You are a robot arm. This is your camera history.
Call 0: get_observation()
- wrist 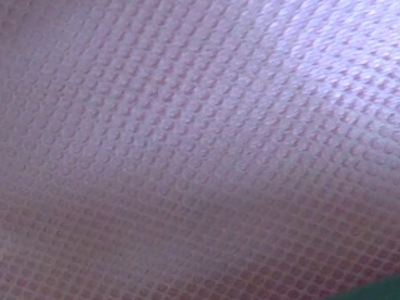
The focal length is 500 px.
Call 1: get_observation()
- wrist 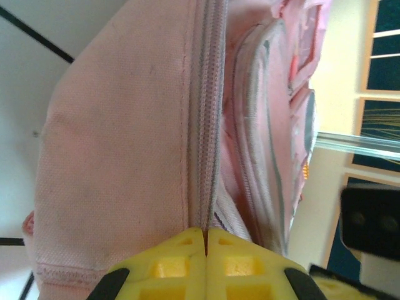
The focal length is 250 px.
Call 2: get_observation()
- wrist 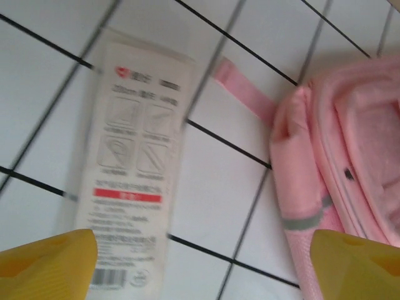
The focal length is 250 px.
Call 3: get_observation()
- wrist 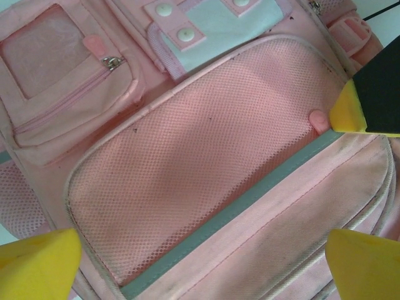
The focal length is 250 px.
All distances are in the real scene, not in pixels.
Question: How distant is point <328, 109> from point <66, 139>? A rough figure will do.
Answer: Straight line: 176 millimeters.

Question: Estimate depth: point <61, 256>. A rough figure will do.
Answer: It's 81 millimeters away.

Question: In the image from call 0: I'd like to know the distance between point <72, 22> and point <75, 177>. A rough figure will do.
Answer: I'd say 27 millimeters.

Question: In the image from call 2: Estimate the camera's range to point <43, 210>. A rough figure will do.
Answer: 183 millimeters.

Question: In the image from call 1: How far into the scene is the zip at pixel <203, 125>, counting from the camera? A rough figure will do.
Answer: I'd estimate 91 millimeters.

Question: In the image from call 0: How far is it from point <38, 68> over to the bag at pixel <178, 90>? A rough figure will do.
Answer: It's about 25 millimeters.

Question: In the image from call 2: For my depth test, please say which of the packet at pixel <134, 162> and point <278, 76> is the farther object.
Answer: Point <278, 76> is further.

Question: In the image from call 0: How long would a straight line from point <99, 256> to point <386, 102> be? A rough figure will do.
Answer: approx 58 millimeters

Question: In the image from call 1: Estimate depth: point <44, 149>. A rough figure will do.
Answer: Close to 98 millimeters.

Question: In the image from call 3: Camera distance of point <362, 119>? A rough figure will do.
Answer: The depth is 144 millimeters.

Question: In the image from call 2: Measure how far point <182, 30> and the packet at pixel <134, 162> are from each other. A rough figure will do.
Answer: That's roughly 131 millimeters.

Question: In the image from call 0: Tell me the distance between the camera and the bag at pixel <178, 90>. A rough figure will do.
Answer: Depth: 86 millimeters.

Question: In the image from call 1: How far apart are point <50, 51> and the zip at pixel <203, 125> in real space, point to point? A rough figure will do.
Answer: approx 94 millimeters

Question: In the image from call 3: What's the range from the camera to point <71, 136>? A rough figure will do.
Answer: Approximately 149 millimeters.

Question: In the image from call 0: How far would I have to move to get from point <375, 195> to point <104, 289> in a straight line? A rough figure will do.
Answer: I'd say 53 millimeters.

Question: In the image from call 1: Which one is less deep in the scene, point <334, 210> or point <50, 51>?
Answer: Closer: point <50, 51>

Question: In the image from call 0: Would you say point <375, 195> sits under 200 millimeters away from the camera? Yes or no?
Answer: yes

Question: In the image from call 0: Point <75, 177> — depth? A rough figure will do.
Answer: 88 millimeters or so.

